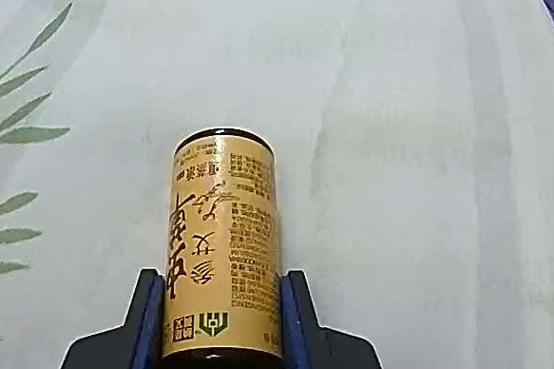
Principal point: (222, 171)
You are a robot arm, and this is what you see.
Find the yellow label in the camera frame (x right, y down, z forward) and report its coordinates in cm. -> [-0.1, 1.7, 11.5]
Please provide the camera-relative position of the small gold bottle as an (x, y, z) triple in cm, using the convention x right, y down, z forward. -> [-0.1, 3.2, 10.4]
